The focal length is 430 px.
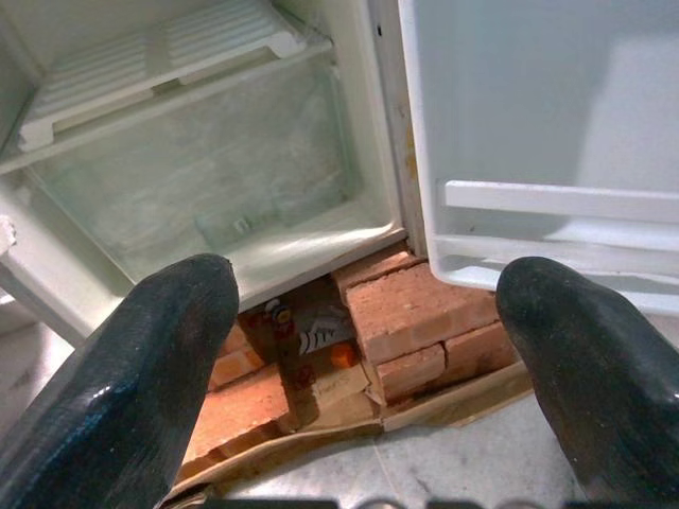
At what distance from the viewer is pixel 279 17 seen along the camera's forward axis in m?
0.51

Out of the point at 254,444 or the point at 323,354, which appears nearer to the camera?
the point at 254,444

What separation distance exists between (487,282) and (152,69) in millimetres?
429

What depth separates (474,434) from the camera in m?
0.62

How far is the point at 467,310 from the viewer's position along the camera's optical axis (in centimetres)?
54.9

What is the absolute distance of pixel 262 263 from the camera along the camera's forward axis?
0.59 metres

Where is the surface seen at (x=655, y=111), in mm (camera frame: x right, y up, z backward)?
(245, 112, -334)

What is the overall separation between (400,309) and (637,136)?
31.6cm

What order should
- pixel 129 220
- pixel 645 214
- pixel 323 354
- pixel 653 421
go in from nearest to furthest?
pixel 653 421
pixel 645 214
pixel 129 220
pixel 323 354

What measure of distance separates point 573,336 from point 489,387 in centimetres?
61.4

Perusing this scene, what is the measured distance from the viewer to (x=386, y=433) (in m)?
0.65

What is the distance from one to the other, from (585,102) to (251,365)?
1.826 feet

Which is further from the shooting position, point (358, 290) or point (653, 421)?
point (358, 290)

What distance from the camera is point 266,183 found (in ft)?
1.91

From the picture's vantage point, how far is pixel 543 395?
0.09 metres

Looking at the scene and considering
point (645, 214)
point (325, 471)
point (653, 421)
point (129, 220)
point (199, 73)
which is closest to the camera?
point (653, 421)

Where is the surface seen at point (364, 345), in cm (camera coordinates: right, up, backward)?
(2.6, -11.7, -54.8)

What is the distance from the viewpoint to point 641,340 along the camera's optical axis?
63 millimetres

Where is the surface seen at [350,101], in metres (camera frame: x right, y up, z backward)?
(0.008, 0.187, -0.523)

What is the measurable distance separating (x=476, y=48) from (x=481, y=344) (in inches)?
15.61

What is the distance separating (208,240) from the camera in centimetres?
59.9

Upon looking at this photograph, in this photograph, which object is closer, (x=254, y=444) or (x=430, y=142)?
(x=430, y=142)

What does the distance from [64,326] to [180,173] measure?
21.9cm
